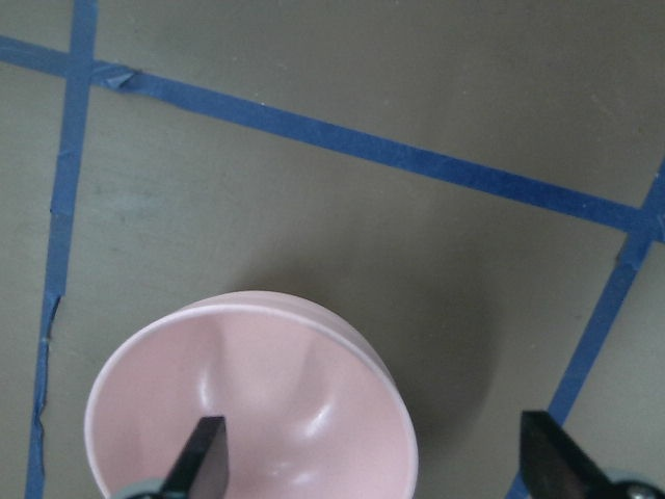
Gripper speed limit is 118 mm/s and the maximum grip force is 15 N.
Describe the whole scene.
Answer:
A glossy pink bowl sits on a dull grey-brown surface marked with strips of blue tape. The tape strips cross near the upper corners, and the bowl looks empty where its inside can be seen. Two dark gripper fingers reach in from the bottom edge, one of them overlapping the bowl.
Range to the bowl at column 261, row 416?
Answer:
~22.7 centimeters
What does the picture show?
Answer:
It shows a pink bowl on a grey-brown surface with blue tape lines, with dark gripper fingers at the bottom edge.
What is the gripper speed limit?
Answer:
The gripper speed limit is 118 mm/s.
